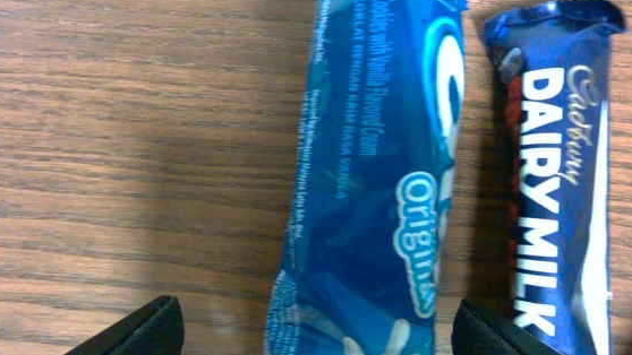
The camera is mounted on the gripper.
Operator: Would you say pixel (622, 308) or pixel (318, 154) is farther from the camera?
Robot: pixel (622, 308)
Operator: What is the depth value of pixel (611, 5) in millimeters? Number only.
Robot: 104
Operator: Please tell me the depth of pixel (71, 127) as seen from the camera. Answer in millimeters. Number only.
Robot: 121
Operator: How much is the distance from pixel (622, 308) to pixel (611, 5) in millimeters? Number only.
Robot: 97
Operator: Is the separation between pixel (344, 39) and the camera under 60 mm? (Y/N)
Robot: N
